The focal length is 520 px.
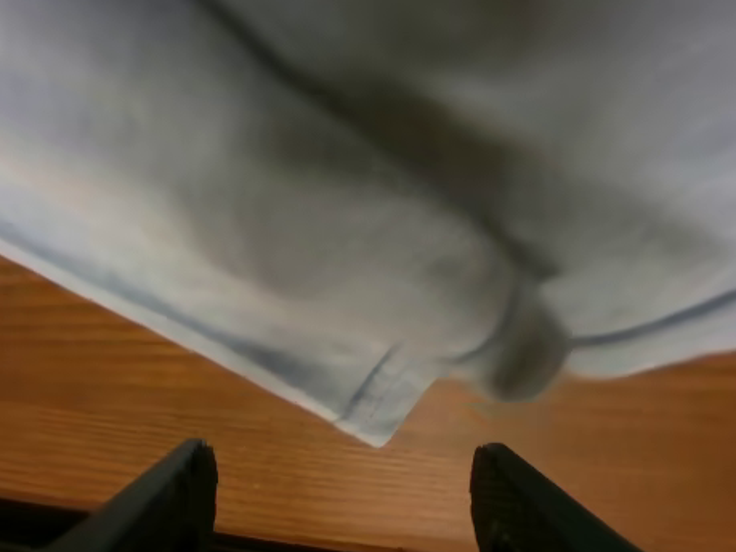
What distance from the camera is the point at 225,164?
0.379 feet

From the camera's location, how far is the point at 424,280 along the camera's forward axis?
128 mm

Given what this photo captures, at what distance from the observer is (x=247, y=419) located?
17.4cm

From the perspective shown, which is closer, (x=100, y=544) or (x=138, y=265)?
(x=100, y=544)

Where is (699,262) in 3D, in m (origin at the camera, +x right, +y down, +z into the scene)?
(0.072, -0.003, 0.116)

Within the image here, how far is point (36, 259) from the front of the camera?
0.141 m

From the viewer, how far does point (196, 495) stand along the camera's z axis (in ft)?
0.277

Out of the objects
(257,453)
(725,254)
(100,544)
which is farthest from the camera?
(257,453)

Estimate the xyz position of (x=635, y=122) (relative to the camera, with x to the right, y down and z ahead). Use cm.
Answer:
(5.0, -2.9, 10.0)

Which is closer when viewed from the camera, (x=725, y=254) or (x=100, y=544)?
(x=100, y=544)

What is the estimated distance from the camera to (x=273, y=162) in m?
0.114

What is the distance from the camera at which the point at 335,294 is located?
0.135m

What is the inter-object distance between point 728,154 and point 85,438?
22.0 centimetres

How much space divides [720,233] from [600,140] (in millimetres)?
35

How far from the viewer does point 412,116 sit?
0.340ft

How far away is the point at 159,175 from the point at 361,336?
0.216ft

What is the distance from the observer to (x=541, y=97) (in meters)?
0.099

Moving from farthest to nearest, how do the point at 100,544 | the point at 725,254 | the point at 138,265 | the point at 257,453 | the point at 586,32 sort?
1. the point at 257,453
2. the point at 138,265
3. the point at 725,254
4. the point at 586,32
5. the point at 100,544

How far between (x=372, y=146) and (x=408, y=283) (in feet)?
0.120

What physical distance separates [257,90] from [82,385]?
5.05 inches

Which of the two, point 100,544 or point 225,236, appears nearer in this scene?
point 100,544

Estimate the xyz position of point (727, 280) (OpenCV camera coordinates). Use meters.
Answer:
(0.079, 0.001, 0.118)

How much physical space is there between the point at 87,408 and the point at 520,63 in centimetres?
17.9
